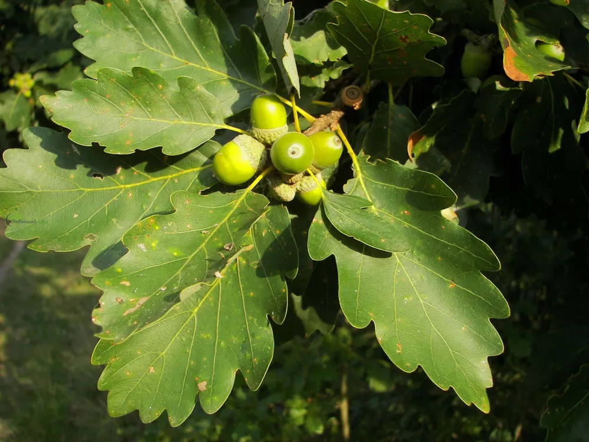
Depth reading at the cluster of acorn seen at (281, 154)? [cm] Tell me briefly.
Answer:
Somewhere near 26.0 cm.
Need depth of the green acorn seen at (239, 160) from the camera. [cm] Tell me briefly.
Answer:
Roughly 27.2 cm from the viewpoint.
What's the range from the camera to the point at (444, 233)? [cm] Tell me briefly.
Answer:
The point at (444, 233) sits about 27.0 cm away.
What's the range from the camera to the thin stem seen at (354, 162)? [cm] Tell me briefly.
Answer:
28.4 cm or so.
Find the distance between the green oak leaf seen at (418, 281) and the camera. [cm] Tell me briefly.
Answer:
Roughly 27.1 cm.
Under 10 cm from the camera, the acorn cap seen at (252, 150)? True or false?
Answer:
false
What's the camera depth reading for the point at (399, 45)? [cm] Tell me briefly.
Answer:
Roughly 26.9 cm.
